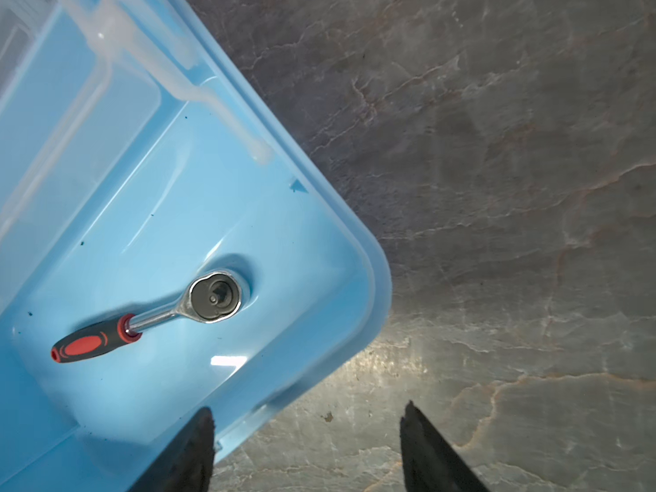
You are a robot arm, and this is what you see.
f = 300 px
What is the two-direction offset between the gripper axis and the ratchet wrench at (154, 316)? Left by 9.6 centimeters and down by 2.7 centimeters.
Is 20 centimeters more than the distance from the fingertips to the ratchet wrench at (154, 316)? Yes.
